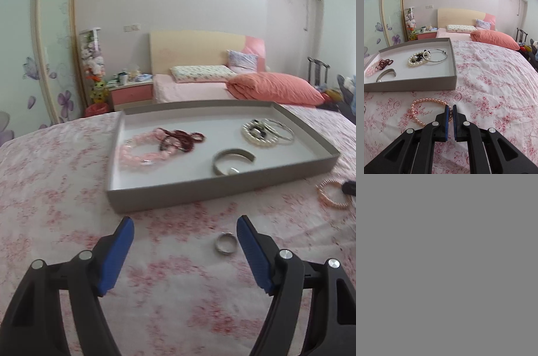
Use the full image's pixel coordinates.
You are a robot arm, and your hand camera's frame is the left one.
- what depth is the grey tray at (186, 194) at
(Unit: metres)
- 0.174 metres.
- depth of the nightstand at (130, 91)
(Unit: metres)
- 1.696 metres.
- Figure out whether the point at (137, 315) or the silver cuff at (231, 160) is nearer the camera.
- The point at (137, 315).
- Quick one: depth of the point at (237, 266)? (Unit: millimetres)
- 134 millimetres.
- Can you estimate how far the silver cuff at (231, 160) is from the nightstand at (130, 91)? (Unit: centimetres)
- 180.1 centimetres.
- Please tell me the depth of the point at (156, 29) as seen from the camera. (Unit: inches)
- 60.6 inches.
